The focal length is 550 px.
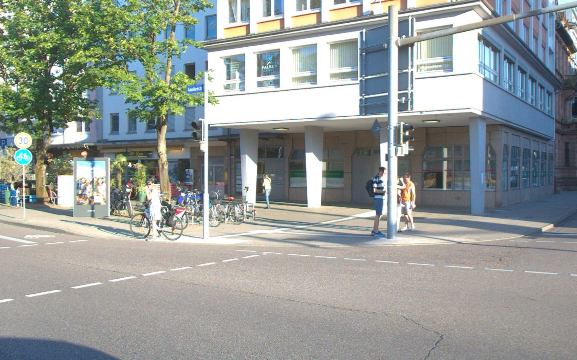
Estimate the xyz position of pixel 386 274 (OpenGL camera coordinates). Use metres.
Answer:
(1.65, -1.50, -9.31)

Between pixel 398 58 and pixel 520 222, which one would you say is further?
pixel 520 222

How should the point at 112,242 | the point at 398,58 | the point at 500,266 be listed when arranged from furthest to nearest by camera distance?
the point at 398,58, the point at 112,242, the point at 500,266

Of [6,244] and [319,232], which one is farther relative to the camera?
[319,232]

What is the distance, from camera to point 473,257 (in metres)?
11.7

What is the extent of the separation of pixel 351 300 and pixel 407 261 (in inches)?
153

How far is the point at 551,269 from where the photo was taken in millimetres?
9701

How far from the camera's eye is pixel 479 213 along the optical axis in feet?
76.8

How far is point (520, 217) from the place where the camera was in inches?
857

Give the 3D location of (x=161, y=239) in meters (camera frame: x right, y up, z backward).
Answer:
(-3.48, -1.54, -15.25)

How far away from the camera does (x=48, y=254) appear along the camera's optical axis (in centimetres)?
1194

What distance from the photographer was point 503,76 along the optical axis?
2618cm

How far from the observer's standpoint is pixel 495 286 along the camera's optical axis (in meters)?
8.08

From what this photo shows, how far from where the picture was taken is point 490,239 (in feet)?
51.9

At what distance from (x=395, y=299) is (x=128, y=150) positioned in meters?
37.0

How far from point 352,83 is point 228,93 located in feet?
22.6

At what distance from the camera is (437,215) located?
74.6 feet

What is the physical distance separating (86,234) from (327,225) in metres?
8.05

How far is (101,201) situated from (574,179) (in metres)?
40.6

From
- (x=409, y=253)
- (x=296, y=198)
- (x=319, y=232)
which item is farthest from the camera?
(x=296, y=198)

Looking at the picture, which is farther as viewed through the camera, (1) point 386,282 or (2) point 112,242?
(2) point 112,242

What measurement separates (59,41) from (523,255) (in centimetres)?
2525

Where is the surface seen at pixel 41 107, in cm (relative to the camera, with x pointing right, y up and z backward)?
(-1260, 353, -2840)
